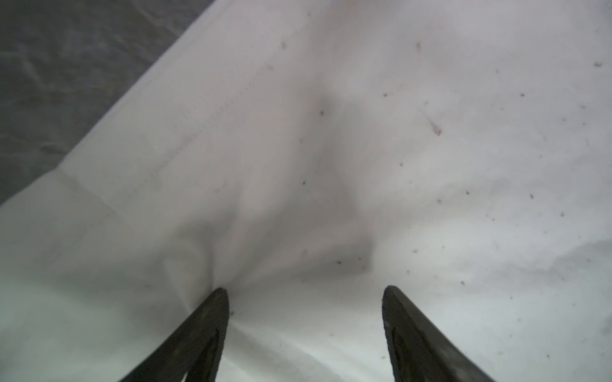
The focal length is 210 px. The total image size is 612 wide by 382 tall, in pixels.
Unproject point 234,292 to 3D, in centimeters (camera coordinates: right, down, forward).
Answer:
(-3.2, 4.6, 9.6)

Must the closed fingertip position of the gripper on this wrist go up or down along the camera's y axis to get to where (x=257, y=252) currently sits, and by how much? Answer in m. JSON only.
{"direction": "up", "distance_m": 0.022}

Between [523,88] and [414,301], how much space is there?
11.4 cm

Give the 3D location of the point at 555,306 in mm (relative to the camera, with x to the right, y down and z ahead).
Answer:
(141, 65, 120)

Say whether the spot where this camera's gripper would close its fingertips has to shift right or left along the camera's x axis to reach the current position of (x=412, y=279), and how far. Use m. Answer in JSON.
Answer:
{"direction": "right", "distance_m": 0.055}

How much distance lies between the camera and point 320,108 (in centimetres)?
9.3

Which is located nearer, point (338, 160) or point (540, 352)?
point (338, 160)

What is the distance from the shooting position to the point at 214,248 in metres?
0.092

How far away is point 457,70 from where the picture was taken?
0.324ft

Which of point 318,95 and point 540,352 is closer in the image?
point 318,95

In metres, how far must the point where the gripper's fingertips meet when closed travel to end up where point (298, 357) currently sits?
0.033

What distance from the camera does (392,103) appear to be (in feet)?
0.315

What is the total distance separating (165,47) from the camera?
8.2 cm

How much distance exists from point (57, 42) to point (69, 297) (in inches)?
3.51

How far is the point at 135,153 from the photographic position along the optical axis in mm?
84

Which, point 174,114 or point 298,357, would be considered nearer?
point 174,114

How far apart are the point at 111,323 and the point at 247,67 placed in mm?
113

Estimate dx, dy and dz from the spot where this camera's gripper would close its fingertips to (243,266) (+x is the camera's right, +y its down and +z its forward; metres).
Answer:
(-0.027, -0.016, 0.002)

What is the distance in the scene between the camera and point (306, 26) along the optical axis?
88 mm

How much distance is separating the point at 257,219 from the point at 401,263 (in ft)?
0.244

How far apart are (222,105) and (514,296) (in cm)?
17.0

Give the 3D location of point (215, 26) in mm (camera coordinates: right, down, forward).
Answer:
(-35, -58, 84)

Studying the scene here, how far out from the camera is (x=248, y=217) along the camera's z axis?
0.094 m

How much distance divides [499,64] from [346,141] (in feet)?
0.272

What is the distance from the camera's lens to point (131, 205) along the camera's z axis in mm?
85
